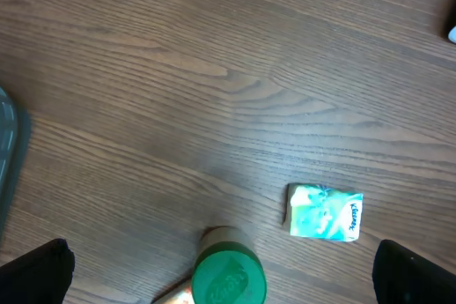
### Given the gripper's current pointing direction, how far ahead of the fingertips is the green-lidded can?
around 9.6 centimetres

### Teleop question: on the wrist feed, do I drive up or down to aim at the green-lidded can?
down

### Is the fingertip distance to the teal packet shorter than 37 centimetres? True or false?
true

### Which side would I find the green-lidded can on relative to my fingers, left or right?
right

